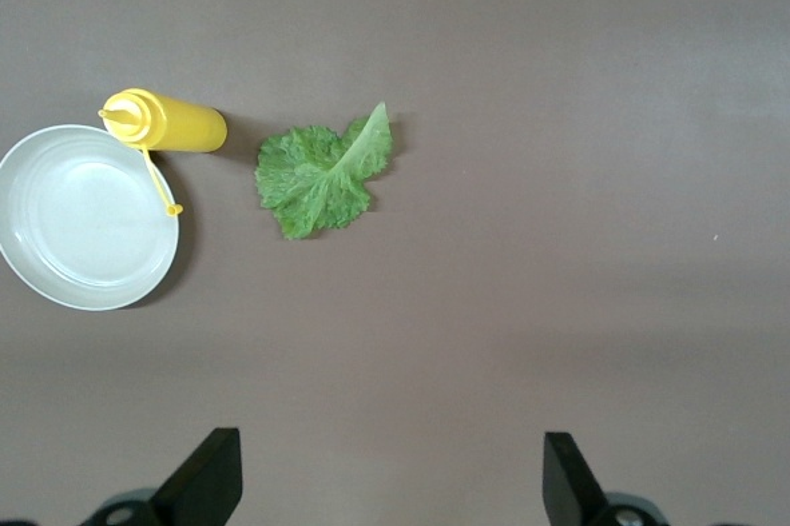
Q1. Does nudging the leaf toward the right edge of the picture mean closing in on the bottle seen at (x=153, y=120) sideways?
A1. No.

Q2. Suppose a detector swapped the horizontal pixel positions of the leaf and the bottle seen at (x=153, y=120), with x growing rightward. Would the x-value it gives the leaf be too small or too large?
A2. Too small.

